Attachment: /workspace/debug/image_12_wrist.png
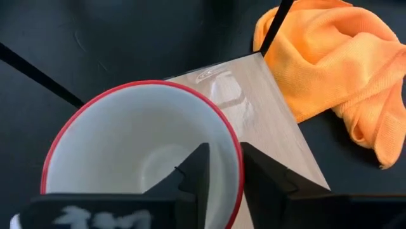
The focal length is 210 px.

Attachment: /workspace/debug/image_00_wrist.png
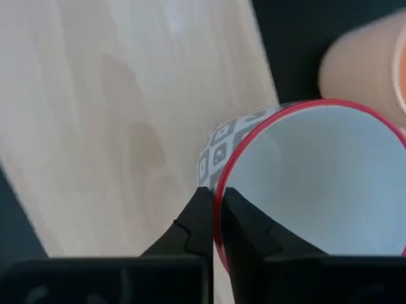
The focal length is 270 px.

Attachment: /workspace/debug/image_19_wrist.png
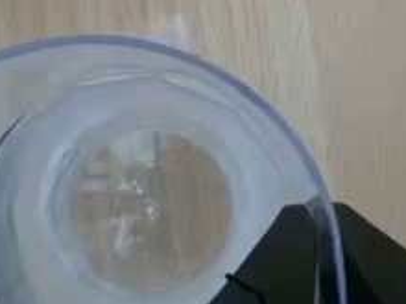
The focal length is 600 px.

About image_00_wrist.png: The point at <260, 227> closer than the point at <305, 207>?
Yes.
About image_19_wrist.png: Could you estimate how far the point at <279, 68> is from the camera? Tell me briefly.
Depth: 16 centimetres.
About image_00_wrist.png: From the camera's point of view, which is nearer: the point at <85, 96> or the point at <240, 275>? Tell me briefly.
The point at <240, 275>, I think.
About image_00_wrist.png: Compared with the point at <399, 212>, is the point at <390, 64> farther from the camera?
Yes.
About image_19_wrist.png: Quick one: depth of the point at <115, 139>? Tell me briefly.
Around 16 centimetres.
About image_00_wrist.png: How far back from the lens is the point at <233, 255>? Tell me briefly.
Somewhere near 8 centimetres.
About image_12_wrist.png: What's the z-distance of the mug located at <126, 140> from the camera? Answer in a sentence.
I'd say 12 centimetres.
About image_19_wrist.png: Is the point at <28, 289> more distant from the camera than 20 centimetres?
No.
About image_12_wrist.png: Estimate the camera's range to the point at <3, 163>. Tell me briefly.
Approximately 23 centimetres.
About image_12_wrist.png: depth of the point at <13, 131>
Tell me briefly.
Roughly 24 centimetres from the viewpoint.
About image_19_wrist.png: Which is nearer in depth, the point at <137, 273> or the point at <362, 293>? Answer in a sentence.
The point at <362, 293> is closer.
